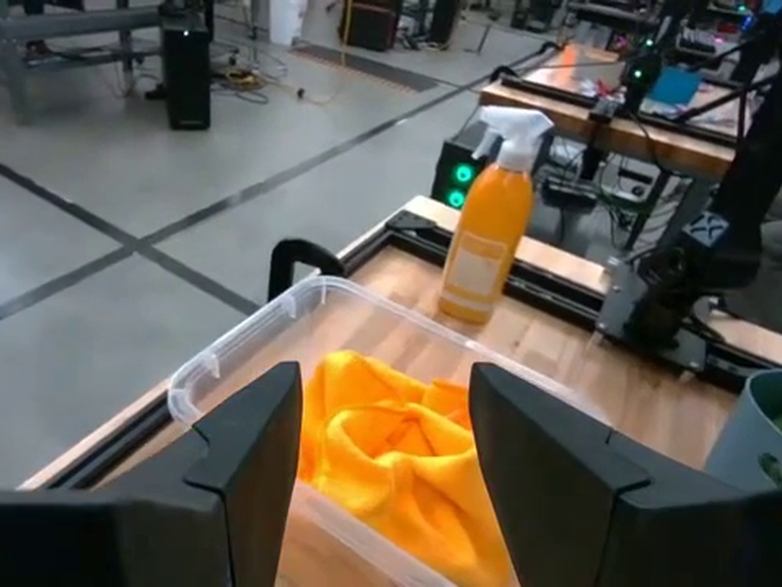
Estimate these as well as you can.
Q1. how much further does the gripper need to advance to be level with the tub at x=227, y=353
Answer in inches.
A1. Approx. 9.4 in.

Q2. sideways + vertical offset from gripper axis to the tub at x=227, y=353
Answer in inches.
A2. Move the gripper 3.6 in left and 4.2 in down.

